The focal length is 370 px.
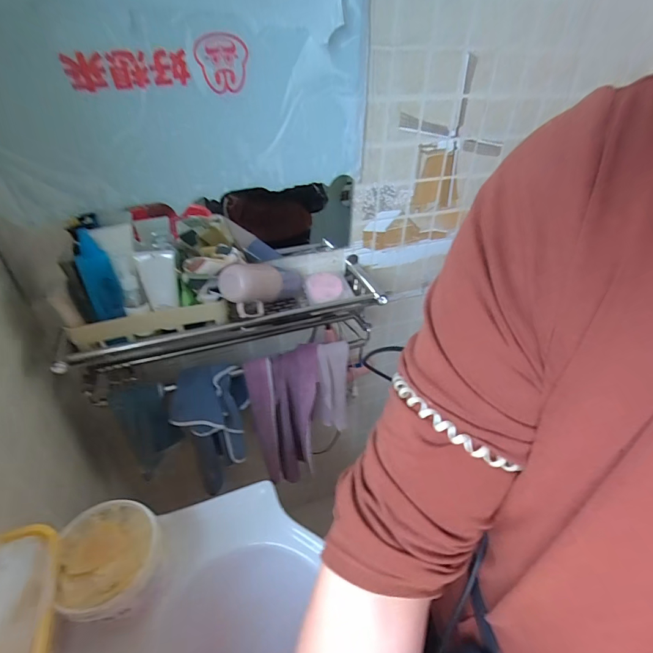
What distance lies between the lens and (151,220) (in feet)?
2.24

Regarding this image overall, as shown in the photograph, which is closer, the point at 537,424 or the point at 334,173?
the point at 537,424

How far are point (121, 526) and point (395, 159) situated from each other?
75.1 centimetres

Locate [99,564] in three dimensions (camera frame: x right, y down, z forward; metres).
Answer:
(-0.277, 0.290, 0.449)

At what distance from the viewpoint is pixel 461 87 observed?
26.84 inches

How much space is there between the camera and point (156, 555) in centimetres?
46.1

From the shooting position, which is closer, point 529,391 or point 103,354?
point 529,391

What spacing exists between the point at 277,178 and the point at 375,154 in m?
0.19

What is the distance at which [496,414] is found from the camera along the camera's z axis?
19.9 cm

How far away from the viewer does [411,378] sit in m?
0.24

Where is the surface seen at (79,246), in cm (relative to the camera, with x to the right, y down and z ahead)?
(-36.8, -12.0, 54.7)

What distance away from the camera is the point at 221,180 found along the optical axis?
61.7 centimetres

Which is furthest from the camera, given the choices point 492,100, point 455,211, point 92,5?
point 455,211

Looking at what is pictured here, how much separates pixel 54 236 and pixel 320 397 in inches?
22.34

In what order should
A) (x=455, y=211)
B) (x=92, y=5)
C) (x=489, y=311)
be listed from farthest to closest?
(x=455, y=211)
(x=92, y=5)
(x=489, y=311)

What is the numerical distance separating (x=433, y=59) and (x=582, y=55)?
0.34 meters

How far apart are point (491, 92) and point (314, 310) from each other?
21.62 inches

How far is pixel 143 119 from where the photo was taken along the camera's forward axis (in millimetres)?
556

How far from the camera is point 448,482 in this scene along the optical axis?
22.3cm

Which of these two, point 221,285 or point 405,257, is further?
point 405,257

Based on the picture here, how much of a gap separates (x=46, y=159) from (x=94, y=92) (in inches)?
4.64

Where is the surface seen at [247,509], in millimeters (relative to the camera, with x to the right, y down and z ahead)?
(-133, 306, 615)

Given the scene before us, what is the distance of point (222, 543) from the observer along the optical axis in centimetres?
57.4
